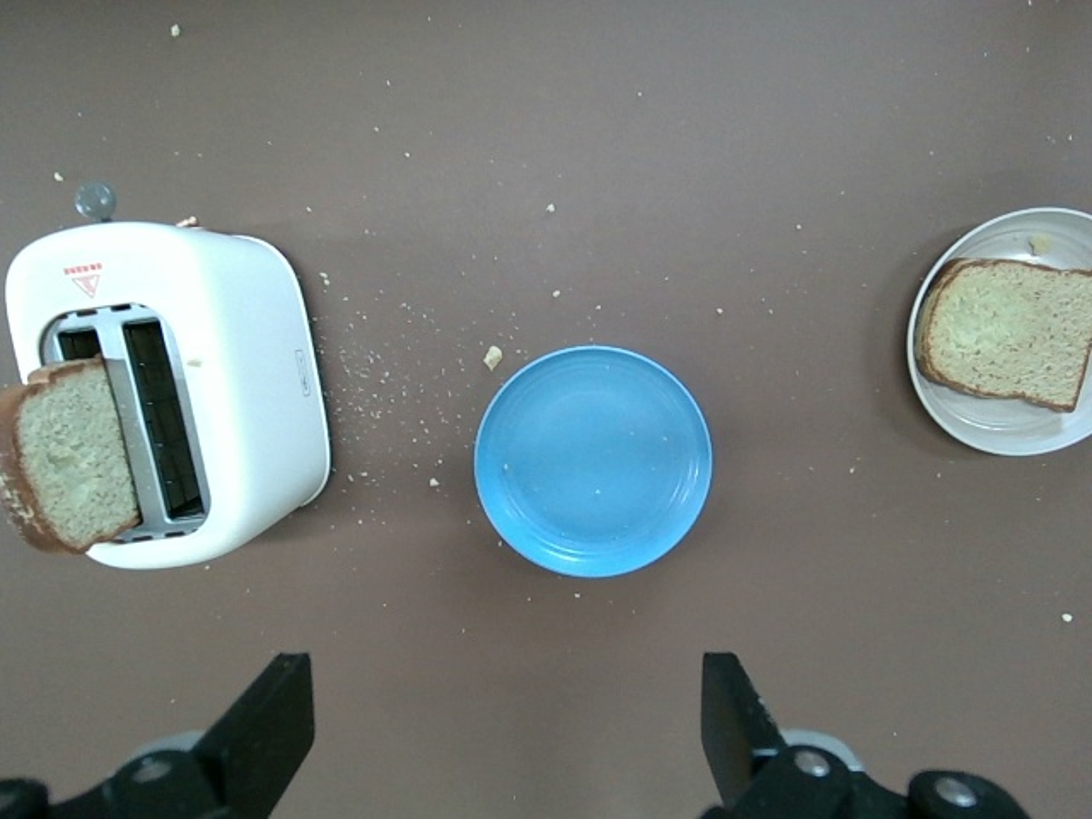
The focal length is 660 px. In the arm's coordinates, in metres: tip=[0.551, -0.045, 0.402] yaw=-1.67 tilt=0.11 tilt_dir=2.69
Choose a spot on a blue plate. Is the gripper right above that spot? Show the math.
Blue plate: pixel (592, 453)
Spot straight below the gripper: (557, 400)
Error right in the picture ≈ 0.029 m
Error up in the picture ≈ -0.046 m
Picture right, in the arm's axes = (cos(yaw), sin(yaw)) = (cos(-1.67), sin(-1.67)) = (-0.099, -0.995)
Picture up, in the arm's axes = (-sin(yaw), cos(yaw)) = (0.995, -0.099)
Move = error right × picture right + error up × picture up = 0.029 × (-0.099, -0.995) + (-0.046) × (0.995, -0.099) = (-0.049, -0.024) m
Goal = tip + move = (0.551, -0.045) + (-0.049, -0.024) = (0.502, -0.069) m
Length of the move = √((-0.049)² + (-0.024)²) = 0.055 m
Lined up (within 0.02 m)? 0.055 ≥ 0.02, so no
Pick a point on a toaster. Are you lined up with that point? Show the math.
Toaster: pixel (191, 311)
Spot straight below the gripper: (557, 400)
Error right in the picture ≈ -0.217 m
Error up in the picture ≈ 0.085 m
Picture right, in the arm's axes = (cos(yaw), sin(yaw)) = (cos(-1.67), sin(-1.67)) = (-0.099, -0.995)
Picture up, in the arm's axes = (-sin(yaw), cos(yaw)) = (0.995, -0.099)
Move = error right × picture right + error up × picture up = -0.217 × (-0.099, -0.995) + 0.085 × (0.995, -0.099) = (0.106, 0.207) m
Goal = tip + move = (0.551, -0.045) + (0.106, 0.207) = (0.657, 0.162) m
Length of the move = √(0.106² + 0.207²) = 0.233 m
Lined up (within 0.02 m)? 0.233 ≥ 0.02, so no
